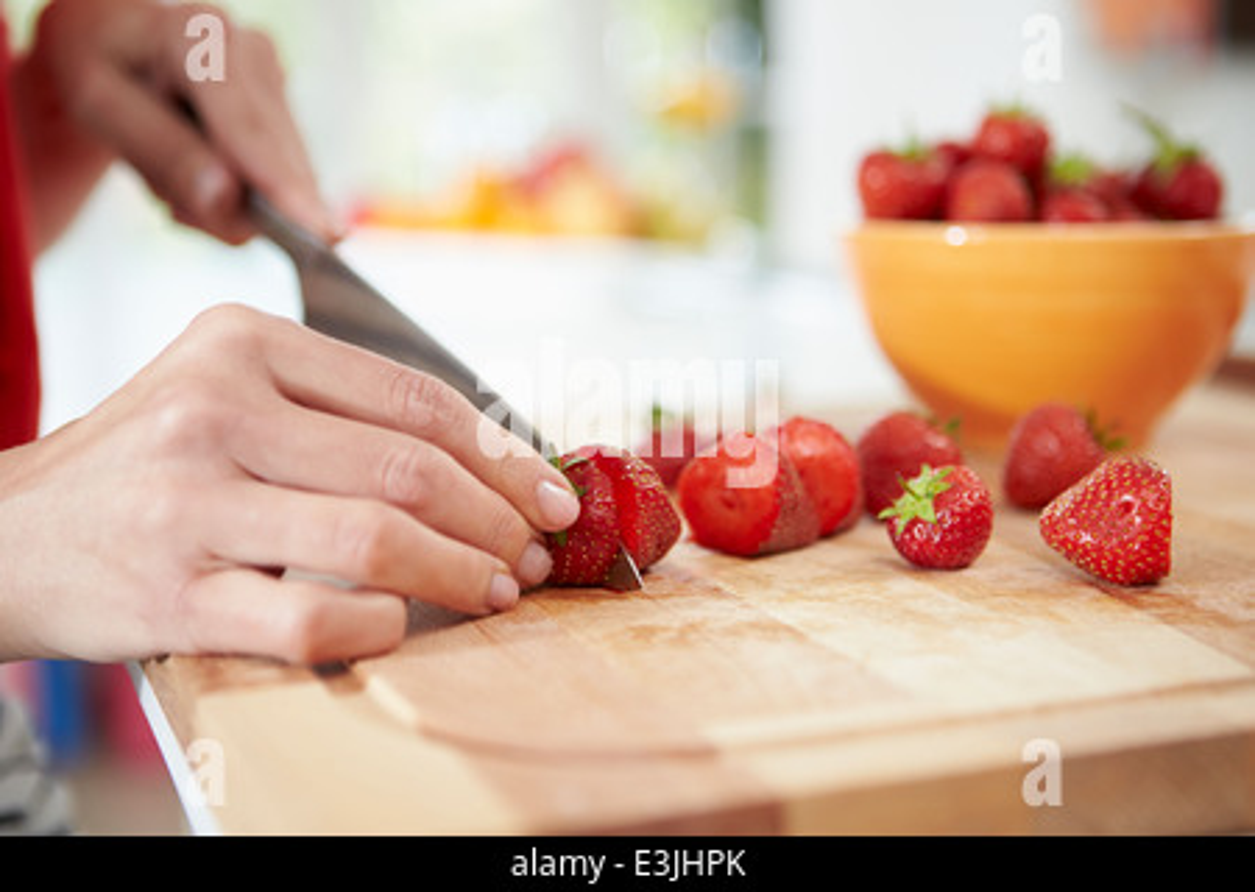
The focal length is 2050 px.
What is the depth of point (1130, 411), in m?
0.680
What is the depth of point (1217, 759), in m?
0.435
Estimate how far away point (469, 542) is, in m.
0.487
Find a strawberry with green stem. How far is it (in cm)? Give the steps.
Pixel: (941, 517)
Edges: (899, 550), (985, 486)
Span in the image = √((985 - 899)² + (550 - 486)²) = 107 px
True span ≈ 2.8 cm
Depth = focal length × true span / span in the image = 2050 × 2.8 / 107 = 53.6 cm
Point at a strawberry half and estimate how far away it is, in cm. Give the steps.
Pixel: (746, 500)
Edges: (684, 469), (818, 533)
Span in the image = √((818 - 684)² + (533 - 469)²) = 148 px
True span ≈ 3.9 cm
Depth = focal length × true span / span in the image = 2050 × 3.9 / 148 = 54.0 cm
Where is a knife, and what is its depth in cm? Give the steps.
Pixel: (391, 335)
Edges: (249, 204), (642, 583)
Span in the image = √((642 - 249)² + (583 - 204)²) = 546 px
True span ≈ 15.2 cm
Depth = focal length × true span / span in the image = 2050 × 15.2 / 546 = 57.1 cm
